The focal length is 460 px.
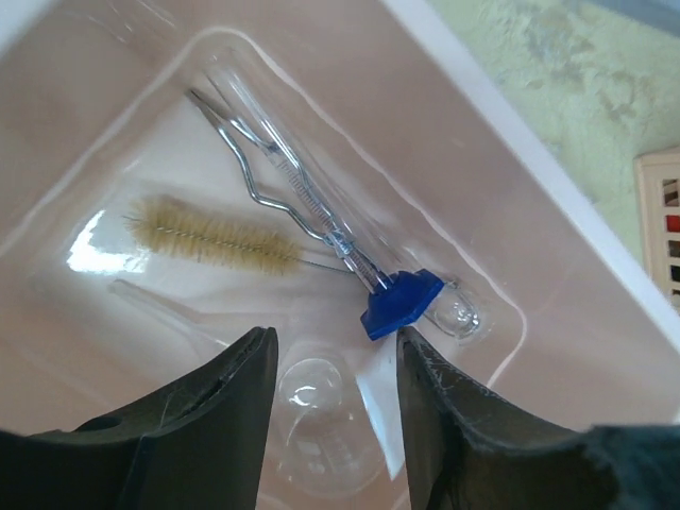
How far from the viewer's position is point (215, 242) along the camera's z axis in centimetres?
26.4

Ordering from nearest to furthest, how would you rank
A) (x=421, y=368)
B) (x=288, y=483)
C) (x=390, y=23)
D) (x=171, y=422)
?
(x=171, y=422) < (x=421, y=368) < (x=390, y=23) < (x=288, y=483)

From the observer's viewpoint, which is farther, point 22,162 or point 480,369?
point 480,369

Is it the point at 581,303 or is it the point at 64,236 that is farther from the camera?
the point at 64,236

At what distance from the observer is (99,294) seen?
25.1 centimetres

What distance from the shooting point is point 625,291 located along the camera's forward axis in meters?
0.180

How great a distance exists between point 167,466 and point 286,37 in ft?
0.627

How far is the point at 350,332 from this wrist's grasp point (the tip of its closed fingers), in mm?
150

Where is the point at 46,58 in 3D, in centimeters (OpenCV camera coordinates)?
(-9.1, -6.1, 14.5)

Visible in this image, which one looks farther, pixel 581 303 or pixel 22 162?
pixel 581 303

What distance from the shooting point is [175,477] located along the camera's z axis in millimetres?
65

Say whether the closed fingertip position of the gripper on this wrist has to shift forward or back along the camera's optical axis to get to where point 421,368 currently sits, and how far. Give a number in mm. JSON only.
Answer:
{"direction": "back", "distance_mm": 45}

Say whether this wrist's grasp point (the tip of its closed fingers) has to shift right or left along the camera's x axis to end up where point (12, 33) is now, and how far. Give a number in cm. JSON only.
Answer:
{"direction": "left", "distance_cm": 7.7}

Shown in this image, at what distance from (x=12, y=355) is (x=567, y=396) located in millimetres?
271

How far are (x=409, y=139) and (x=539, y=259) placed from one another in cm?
8.4

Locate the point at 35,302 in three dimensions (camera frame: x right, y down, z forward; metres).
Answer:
(-0.154, 0.024, 0.236)

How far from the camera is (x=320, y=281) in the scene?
0.285 meters

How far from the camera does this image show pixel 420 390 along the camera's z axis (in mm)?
96

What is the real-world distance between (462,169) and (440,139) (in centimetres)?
1.7

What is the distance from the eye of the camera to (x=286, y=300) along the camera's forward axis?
28.1 centimetres

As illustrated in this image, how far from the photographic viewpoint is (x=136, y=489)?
0.054 metres

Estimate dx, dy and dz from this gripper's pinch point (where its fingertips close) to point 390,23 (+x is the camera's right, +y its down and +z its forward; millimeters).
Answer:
(18, -102, 1)

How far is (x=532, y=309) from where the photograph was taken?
0.905 ft

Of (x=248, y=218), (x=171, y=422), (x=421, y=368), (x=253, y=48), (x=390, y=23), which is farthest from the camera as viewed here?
(x=248, y=218)

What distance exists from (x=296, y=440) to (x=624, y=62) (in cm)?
36.7

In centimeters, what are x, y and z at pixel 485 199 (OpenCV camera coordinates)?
(6.5, -2.5, 20.2)

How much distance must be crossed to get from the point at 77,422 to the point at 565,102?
35.8 cm
